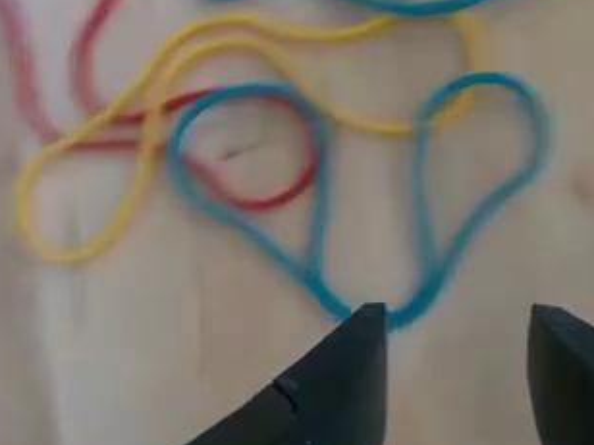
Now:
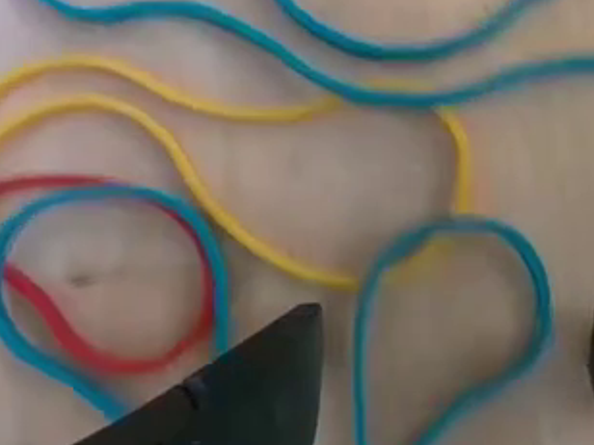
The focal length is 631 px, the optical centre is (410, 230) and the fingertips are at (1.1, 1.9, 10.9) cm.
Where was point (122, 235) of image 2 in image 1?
[255, 123]
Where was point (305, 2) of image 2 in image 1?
out of view
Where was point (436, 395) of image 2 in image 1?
[472, 199]
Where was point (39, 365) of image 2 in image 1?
[206, 211]
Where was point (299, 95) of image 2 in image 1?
[364, 18]
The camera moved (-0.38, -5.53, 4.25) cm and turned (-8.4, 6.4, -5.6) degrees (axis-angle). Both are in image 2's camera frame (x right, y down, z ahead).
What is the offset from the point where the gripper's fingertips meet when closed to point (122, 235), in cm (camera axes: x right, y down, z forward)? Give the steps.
Match in image 1: (255, 123)
Lens distortion: small
With the camera's turn undone = (255, 123) rotated by (8.4, -6.4, 5.6) degrees = (187, 0)
Parallax in y = 0 − 235 = -235 px
Pixels from centre = 0 − 230 = -230 px
Depth = (focal length × move down − pixels from centre × move ahead) ÷ parallax = (631 × (-5.53) − (-230) × 4.25) ÷ (-235) = (-3489.43 − (-977.5)) ÷ (-235) = -2511.93 ÷ (-235) = 10.7 cm
Right of the camera = (x − centre x) × depth ÷ focal length = (122 − 410) × 10.7 ÷ 631 = -4.9 cm
Down from the camera = (y − centre y) × depth ÷ focal length = (235 − 230) × 10.7 ÷ 631 = 0.1 cm
From the fingertips = (right, down, depth) − fingertips = (-4.9, 0.1, 10.7) − (1.1, 1.9, 10.9) = (-6.0, -1.8, -0.2) cm
Between the fingers? no
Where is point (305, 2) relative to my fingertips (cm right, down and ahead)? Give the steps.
Match in image 1: out of view, so can't triangulate
Depth ≈ 10.6 cm
Right of the camera = (x − centre x) × depth ÷ focal length = (305 − 410) × 10.6 ÷ 631 = -1.8 cm
Down from the camera = (y − centre y) × depth ÷ focal length = (2 − 230) × 10.6 ÷ 631 = -3.8 cm
From the fingertips = (right, down, depth) − fingertips = (-1.8, -3.8, 10.6) − (1.1, 1.9, 10.9) = (-2.9, -5.7, -0.3) cm
Between the fingers? no
